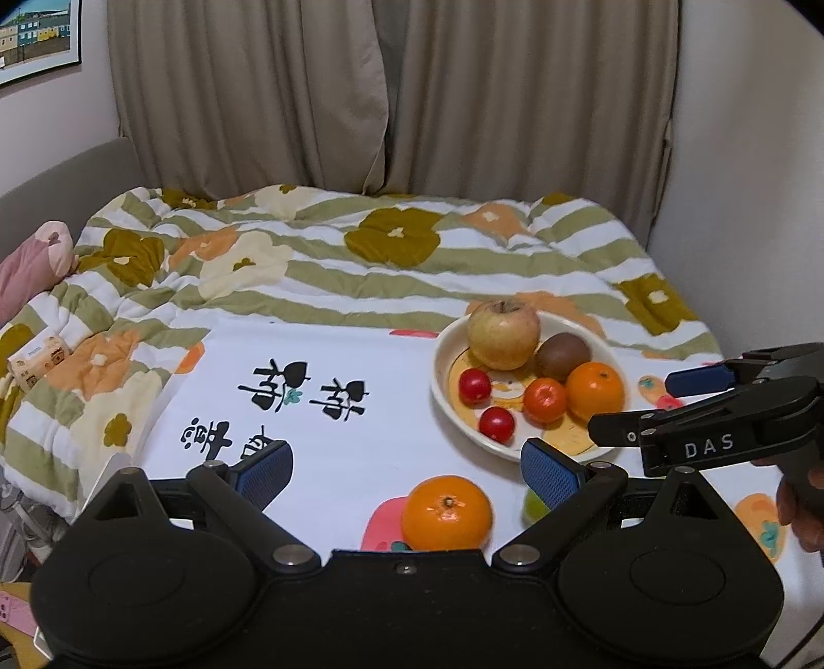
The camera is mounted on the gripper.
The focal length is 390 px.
1. For my lab report, what is the width of the apple at pixel (x=504, y=328)?
2.7 inches
2. Given the large orange at pixel (x=447, y=514) and the bowl, return the one farther from the camera.
the bowl
